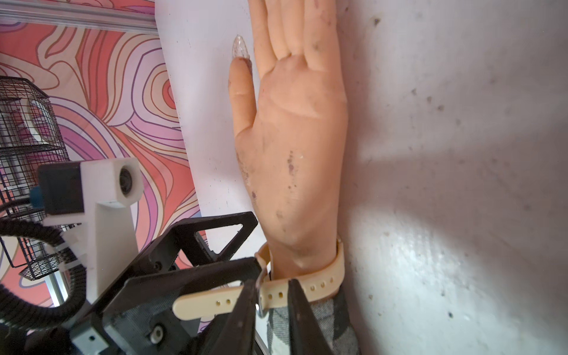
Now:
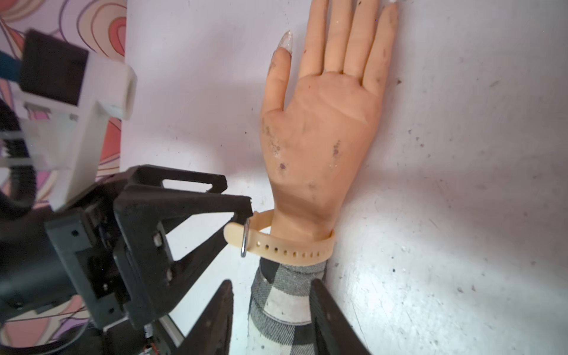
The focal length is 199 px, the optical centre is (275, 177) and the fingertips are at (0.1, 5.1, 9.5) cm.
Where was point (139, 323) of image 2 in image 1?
out of view
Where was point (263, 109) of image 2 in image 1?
[234, 133]
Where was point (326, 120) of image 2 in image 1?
[280, 127]
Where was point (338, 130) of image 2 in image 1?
[289, 137]
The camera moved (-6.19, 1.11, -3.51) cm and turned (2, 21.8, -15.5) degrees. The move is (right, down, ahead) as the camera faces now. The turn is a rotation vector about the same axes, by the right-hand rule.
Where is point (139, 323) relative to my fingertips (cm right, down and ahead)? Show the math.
Same point in image 1: out of view, so can't triangulate
Depth ~ 11.0 cm
Right of the camera ~ -7.5 cm
Down from the camera ~ 7.6 cm
From the fingertips = (right, down, depth) - fingertips = (-7.5, 7.6, 11.0) - (0.1, 5.1, 9.5) = (-7.6, 2.5, 1.5) cm
Would the fingertips close on that exact spot? no
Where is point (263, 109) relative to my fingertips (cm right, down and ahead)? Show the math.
Same point in image 1: (234, 133)
Lens distortion: small
Corrected for the turn = (234, 133) rotated by (-2, -21.8, 15.5) degrees = (161, 112)
Parallax in x = 161 - 263 = -102 px
Pixels from centre = 161 - 275 = -114 px
Depth = (focal length * move right - pixels from centre * move ahead) / parallax = (199 * (-6.19) - (-114) * (-3.51)) / (-102) = (-1231.81 - 400.14) / (-102) = -1631.95 / (-102) = 16.0 cm
Right of the camera ~ -0.9 cm
Down from the camera ~ -5.1 cm
From the fingertips = (right, down, depth) - fingertips = (-0.9, -5.1, 16.0) - (0.1, 5.1, 9.5) = (-1.0, -10.2, 6.5) cm
Would the fingertips close on that exact spot? no
